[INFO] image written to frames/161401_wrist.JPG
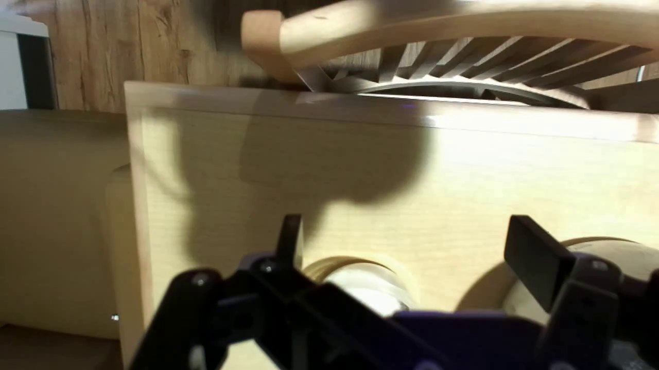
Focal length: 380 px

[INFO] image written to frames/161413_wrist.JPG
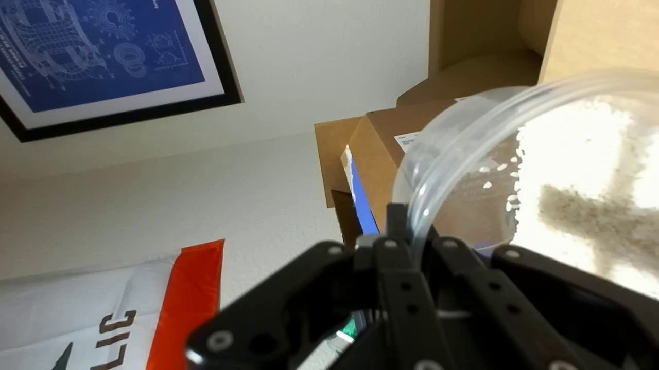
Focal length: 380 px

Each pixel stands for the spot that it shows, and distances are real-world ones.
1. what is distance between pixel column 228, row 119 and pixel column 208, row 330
1329 mm
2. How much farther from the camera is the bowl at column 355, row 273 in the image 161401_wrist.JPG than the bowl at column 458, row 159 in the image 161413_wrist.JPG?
279 mm
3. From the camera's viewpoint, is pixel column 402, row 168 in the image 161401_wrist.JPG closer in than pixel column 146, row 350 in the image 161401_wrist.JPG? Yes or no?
No
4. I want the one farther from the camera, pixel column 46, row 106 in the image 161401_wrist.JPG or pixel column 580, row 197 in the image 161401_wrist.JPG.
Pixel column 46, row 106 in the image 161401_wrist.JPG
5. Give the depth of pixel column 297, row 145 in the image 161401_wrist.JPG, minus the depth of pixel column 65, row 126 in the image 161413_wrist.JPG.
-867 mm
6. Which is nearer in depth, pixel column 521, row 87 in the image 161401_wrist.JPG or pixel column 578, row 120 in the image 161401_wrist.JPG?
Pixel column 578, row 120 in the image 161401_wrist.JPG
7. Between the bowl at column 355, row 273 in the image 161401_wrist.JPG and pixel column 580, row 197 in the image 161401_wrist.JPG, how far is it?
244 mm
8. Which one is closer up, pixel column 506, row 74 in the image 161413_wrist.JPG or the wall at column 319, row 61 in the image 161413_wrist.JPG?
Pixel column 506, row 74 in the image 161413_wrist.JPG
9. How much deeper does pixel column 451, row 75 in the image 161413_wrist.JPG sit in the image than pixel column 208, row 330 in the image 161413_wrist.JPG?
1002 mm
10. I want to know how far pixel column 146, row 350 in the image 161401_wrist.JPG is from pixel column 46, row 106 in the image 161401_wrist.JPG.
1441 mm
